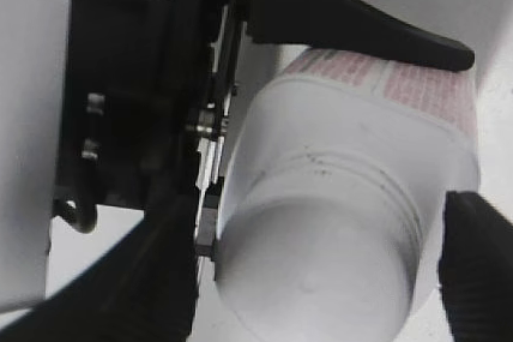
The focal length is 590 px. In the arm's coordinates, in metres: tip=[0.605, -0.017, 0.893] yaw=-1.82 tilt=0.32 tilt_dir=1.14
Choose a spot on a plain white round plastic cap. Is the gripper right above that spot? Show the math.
Plain white round plastic cap: pixel (315, 281)
Spot straight below the gripper: (319, 237)
Offset right in the image: about 0.003 m
Offset up in the image: about -0.003 m
Image right, in the arm's axes = (cos(yaw), sin(yaw)) = (cos(-1.82), sin(-1.82)) = (-0.247, -0.969)
Image up, in the arm's axes = (-sin(yaw), cos(yaw)) = (0.969, -0.247)
Move = offset right * image right + offset up * image up = 0.003 * (-0.247, -0.969) + (-0.003) * (0.969, -0.247) = (-0.004, -0.002) m
Target = tip + move = (0.605, -0.017) + (-0.004, -0.002) = (0.601, -0.019) m
Length of the move = sqrt((-0.004)^2 + (-0.002)^2) = 0.004 m
Lined up (within 0.02 m)? 0.004 < 0.02, so yes
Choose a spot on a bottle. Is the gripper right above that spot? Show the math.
Bottle: pixel (352, 148)
Spot straight below the gripper: (319, 237)
Offset right in the image: about 0.003 m
Offset up in the image: about 0.015 m
Image right, in the arm's axes = (cos(yaw), sin(yaw)) = (cos(-1.82), sin(-1.82)) = (-0.247, -0.969)
Image up, in the arm's axes = (-sin(yaw), cos(yaw)) = (0.969, -0.247)
Move = offset right * image right + offset up * image up = 0.003 * (-0.247, -0.969) + 0.015 * (0.969, -0.247) = (0.014, -0.007) m
Target = tip + move = (0.605, -0.017) + (0.014, -0.007) = (0.619, -0.024) m
Length of the move = sqrt(0.014^2 + (-0.007)^2) = 0.016 m
Lined up (within 0.02 m)? 0.016 < 0.02, so yes
